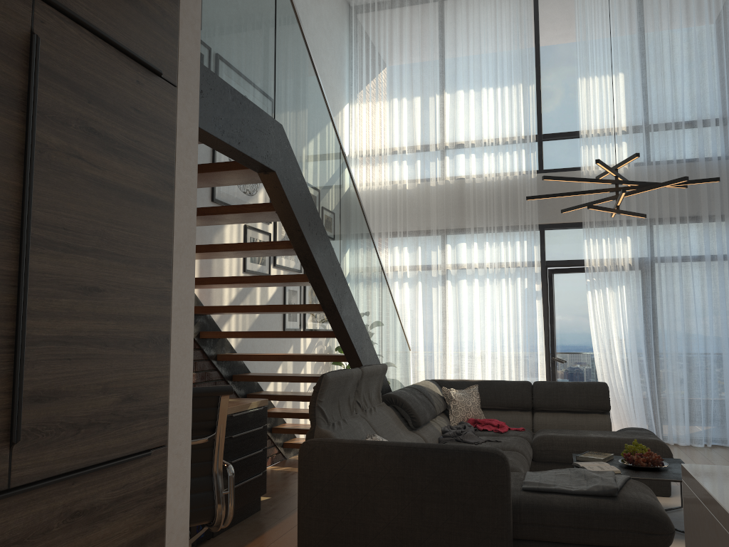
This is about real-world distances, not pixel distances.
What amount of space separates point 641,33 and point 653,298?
3.04 metres

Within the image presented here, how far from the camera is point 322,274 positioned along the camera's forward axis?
3771 millimetres

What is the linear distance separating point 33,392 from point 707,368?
6.86 m

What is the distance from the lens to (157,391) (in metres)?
1.92

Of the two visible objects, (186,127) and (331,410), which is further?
(331,410)

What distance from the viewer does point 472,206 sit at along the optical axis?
7.58 m

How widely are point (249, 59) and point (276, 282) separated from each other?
1429 millimetres

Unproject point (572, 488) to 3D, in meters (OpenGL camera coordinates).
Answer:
(1.02, -1.05, -3.09)

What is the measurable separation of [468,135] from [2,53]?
6685 mm

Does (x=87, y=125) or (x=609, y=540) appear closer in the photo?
(x=87, y=125)

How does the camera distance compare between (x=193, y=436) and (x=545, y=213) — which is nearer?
(x=193, y=436)

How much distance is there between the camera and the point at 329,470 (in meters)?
3.17

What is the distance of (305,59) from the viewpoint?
3.72 m

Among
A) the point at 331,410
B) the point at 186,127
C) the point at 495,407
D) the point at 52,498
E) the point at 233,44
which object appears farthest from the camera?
the point at 495,407

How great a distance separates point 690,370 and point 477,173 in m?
3.20

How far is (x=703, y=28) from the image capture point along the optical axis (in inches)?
276

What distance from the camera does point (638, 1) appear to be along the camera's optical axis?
730cm

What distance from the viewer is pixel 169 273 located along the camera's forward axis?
200 cm

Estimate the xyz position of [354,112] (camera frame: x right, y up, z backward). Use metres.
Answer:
(-0.13, 2.07, -8.12)

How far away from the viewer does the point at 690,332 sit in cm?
677

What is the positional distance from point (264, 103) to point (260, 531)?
2516 millimetres

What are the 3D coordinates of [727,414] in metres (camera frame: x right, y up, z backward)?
(3.79, -1.47, -6.59)

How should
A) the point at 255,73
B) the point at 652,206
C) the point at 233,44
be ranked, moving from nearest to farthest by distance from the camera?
the point at 233,44
the point at 255,73
the point at 652,206
